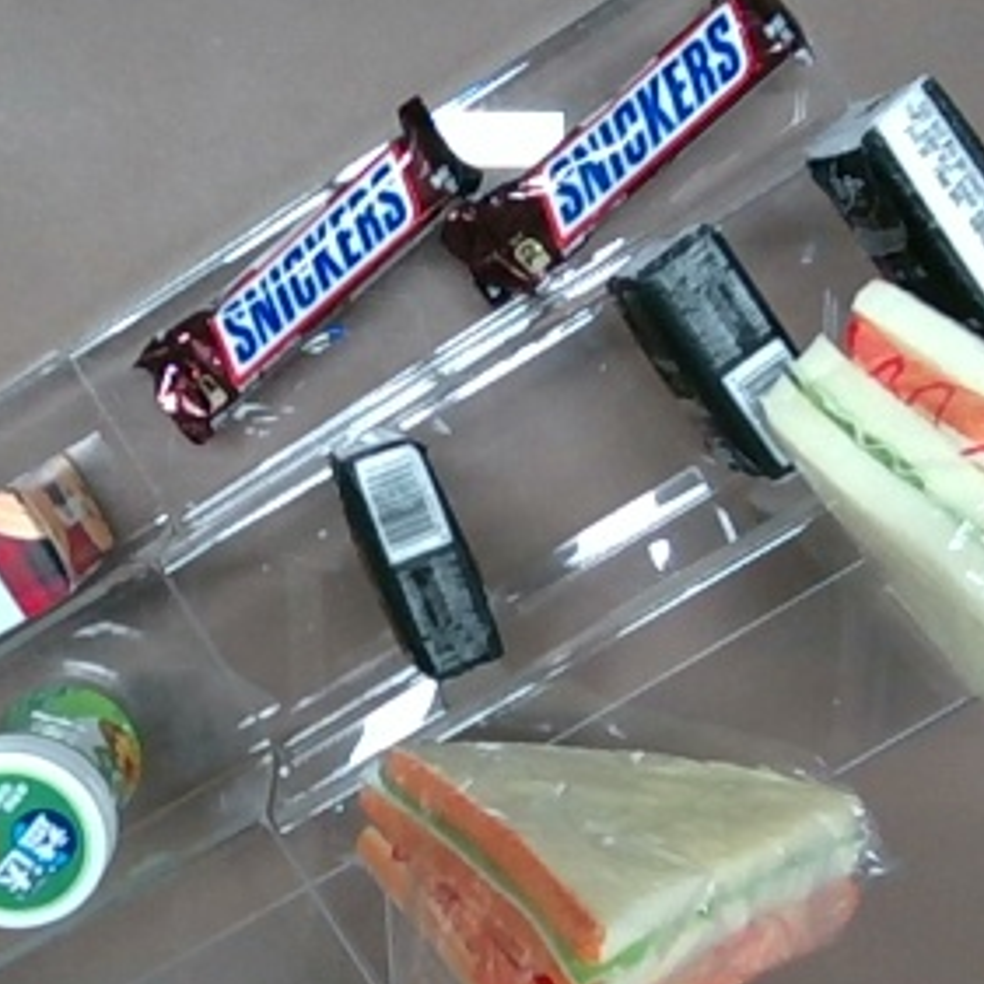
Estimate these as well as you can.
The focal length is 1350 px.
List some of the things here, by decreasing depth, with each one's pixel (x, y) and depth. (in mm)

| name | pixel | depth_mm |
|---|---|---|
| chocolate bar | [197, 369] | 486 |
| chocolate bar | [407, 537] | 397 |
| chocolate bar | [698, 316] | 383 |

